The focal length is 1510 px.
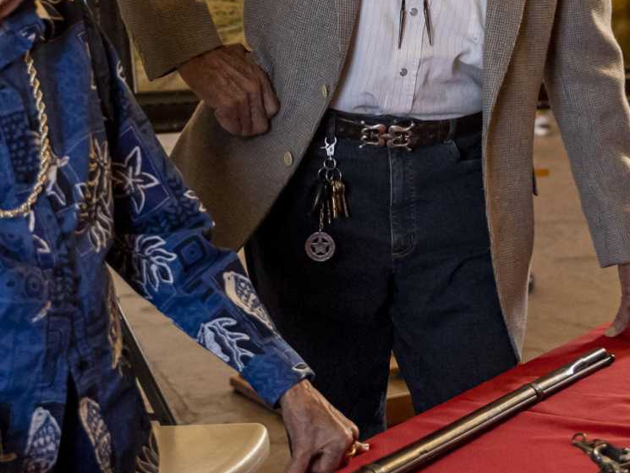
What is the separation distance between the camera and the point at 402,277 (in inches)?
95.0

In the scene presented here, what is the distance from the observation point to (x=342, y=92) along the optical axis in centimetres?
235

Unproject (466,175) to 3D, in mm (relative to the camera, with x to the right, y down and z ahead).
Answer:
(238, -96, 2355)

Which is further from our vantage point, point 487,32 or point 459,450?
point 487,32

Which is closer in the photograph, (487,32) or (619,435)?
(619,435)

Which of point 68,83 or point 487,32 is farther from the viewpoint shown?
point 487,32

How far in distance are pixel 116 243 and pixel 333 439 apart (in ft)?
1.25

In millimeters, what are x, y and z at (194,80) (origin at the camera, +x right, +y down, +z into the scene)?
(-191, -248, 2400)

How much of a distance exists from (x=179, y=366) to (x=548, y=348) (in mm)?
1191

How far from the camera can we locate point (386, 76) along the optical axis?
233cm

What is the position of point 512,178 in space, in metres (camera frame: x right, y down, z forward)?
(0.31, -0.09, 2.36)

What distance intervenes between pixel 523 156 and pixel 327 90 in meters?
0.33

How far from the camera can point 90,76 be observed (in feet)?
5.75

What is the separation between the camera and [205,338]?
182cm

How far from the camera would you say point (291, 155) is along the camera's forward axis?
7.71 ft

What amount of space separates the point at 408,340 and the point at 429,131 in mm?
356

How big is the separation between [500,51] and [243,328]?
0.71m

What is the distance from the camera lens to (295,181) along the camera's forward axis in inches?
94.3

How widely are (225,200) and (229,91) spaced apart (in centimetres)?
19

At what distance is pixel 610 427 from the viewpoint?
1.82 m

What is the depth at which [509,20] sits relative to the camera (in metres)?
2.27
